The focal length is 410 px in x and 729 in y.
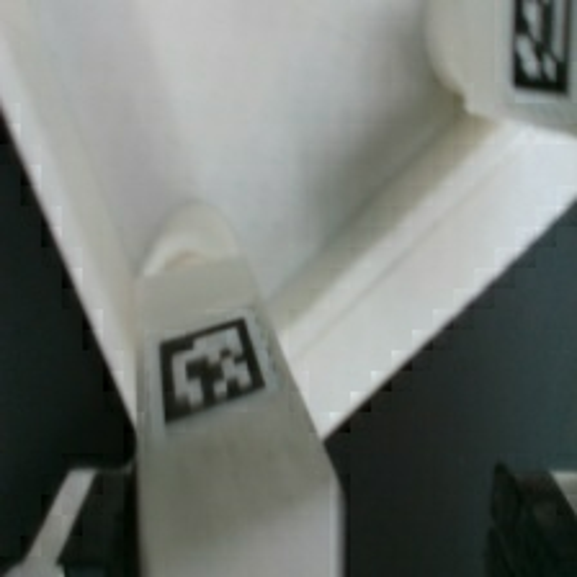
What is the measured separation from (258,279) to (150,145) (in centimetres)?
4.8

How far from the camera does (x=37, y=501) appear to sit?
16.5 centimetres

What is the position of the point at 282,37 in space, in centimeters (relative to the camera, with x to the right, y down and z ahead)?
(-0.4, -5.0, 14.6)

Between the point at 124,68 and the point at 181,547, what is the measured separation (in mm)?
106

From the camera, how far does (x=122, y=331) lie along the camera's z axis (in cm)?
12.9

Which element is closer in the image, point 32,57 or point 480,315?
point 32,57

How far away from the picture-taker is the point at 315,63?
149 millimetres

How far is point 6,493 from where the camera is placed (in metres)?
0.16

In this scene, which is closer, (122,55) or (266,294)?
(122,55)

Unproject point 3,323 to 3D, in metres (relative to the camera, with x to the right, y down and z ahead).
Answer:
(-0.107, 0.008, 0.152)

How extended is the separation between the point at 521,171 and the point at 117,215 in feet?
0.46

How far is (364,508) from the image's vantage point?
185 mm

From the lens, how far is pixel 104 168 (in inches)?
5.69

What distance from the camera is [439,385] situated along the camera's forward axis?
0.18 metres

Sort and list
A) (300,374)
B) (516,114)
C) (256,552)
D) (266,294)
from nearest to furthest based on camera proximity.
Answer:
1. (256,552)
2. (516,114)
3. (300,374)
4. (266,294)

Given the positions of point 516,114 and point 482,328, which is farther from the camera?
point 482,328

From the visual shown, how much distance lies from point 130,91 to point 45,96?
26 mm

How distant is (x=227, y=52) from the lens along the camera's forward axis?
0.474 feet

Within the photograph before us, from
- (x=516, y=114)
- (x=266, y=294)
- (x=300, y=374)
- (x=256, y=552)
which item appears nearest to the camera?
(x=256, y=552)

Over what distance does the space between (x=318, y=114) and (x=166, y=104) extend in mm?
55

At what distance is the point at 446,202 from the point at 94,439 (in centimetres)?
14.3

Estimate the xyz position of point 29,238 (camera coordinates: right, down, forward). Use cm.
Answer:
(-9.5, -0.9, 14.8)

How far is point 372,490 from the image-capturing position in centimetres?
18.4
